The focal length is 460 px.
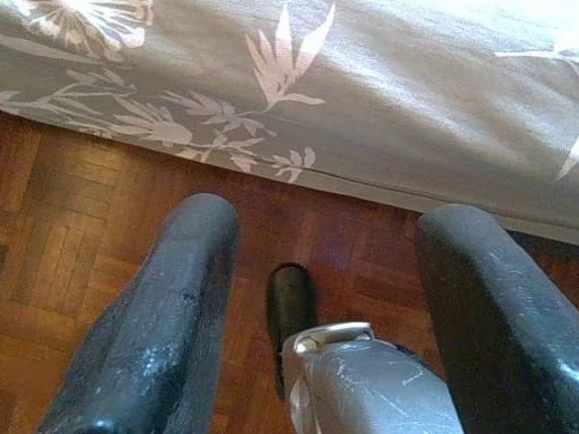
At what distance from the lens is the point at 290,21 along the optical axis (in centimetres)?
24.4

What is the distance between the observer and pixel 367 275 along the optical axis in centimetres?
69.3

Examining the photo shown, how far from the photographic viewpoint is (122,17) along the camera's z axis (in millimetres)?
256

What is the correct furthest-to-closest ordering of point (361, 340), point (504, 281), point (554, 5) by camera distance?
point (361, 340) > point (554, 5) > point (504, 281)

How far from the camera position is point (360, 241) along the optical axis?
2.266 ft

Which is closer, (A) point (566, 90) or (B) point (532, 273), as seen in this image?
(B) point (532, 273)

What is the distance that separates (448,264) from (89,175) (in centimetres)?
68.1

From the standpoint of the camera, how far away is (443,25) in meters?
0.24

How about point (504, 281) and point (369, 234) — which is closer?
point (504, 281)

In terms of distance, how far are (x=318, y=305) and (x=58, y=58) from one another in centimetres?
50.7

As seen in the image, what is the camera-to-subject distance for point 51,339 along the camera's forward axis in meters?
0.68

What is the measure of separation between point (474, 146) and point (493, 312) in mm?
223

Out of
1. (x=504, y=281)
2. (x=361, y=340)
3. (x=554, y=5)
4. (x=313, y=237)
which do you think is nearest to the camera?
(x=504, y=281)

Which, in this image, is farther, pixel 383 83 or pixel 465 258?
pixel 383 83

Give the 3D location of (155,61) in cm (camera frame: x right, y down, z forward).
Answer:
(-8.1, -9.4, 26.9)

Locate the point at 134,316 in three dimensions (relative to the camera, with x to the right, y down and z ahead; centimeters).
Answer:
(-2.1, 1.4, 6.2)

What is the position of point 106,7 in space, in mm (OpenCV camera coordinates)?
(-106, -122, 255)

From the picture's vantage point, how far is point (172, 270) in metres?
0.07

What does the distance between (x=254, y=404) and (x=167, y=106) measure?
513mm

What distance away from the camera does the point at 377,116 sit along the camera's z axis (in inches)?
10.56

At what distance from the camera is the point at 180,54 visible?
264mm

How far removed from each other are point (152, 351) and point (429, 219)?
2.63 inches

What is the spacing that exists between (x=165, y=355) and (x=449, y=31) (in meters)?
0.24
